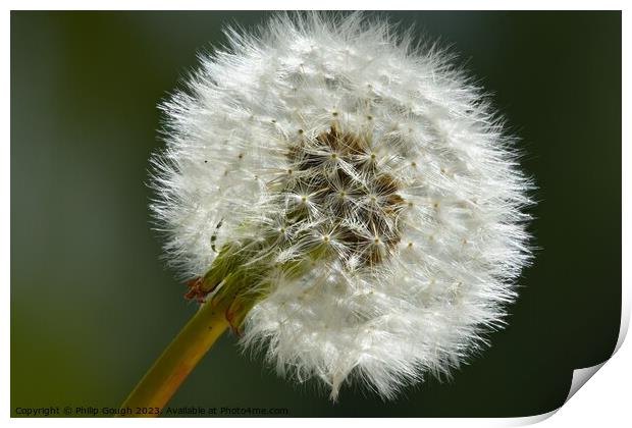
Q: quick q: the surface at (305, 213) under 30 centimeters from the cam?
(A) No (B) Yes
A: B
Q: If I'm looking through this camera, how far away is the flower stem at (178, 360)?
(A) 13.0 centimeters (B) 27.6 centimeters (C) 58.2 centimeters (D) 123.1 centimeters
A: A
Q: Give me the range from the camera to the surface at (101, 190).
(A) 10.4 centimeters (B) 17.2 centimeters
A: B
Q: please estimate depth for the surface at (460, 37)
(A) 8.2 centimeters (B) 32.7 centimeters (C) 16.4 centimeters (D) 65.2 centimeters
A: C
